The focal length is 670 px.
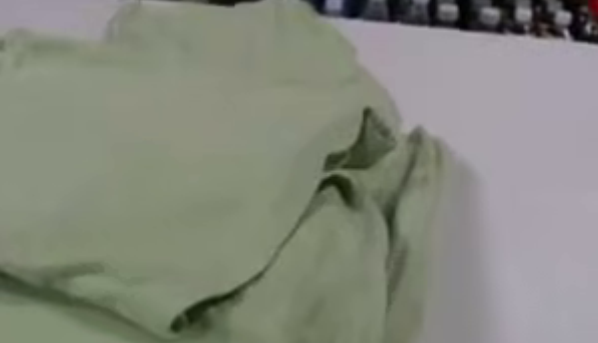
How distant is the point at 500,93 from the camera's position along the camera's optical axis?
464mm

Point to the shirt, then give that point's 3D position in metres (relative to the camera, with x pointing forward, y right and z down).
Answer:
[29, 165], at (0.345, -0.136, -0.002)

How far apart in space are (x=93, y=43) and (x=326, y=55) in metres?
0.163

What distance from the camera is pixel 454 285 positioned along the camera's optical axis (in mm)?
291

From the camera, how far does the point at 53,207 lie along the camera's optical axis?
0.310 metres

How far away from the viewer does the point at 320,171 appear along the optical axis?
314mm

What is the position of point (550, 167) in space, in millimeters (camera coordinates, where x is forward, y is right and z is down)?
(383, 147, -2)

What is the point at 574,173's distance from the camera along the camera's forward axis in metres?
0.377

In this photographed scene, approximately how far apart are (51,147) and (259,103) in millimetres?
114

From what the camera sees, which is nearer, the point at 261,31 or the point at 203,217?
the point at 203,217

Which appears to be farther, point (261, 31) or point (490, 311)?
point (261, 31)

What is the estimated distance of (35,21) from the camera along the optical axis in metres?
0.523

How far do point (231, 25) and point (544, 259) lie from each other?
286 millimetres

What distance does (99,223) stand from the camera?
295 millimetres

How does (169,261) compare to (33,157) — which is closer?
(169,261)

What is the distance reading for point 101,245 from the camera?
27.9 cm

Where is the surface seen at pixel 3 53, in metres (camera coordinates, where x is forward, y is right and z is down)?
(0.452, -0.191, -0.075)

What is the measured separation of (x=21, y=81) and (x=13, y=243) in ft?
0.562
